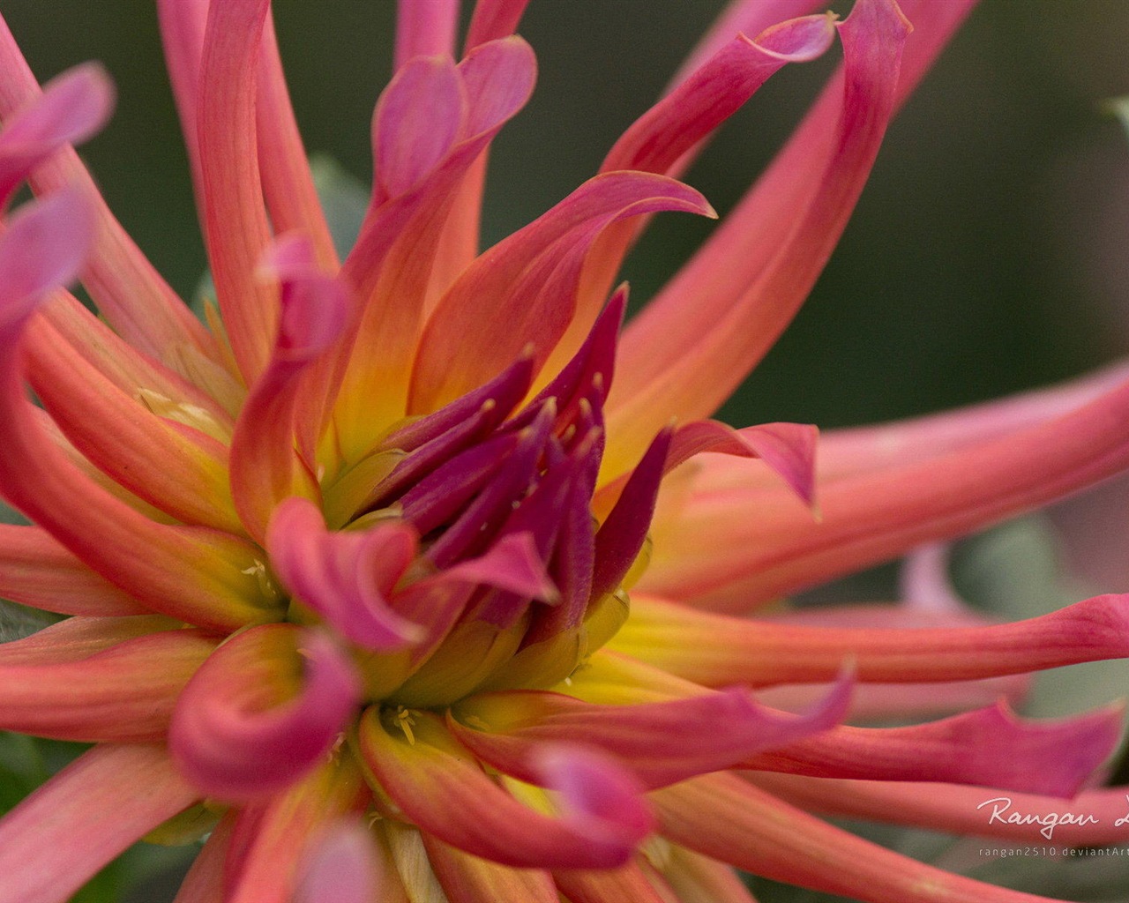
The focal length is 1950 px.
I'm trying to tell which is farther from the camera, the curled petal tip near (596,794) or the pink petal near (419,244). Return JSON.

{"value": "pink petal"}

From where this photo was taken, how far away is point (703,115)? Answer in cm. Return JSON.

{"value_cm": 18.1}

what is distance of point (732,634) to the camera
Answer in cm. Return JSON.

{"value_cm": 19.1}

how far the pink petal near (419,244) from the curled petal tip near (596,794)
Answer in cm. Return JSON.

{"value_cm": 6.3}

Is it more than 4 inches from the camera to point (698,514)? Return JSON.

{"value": true}

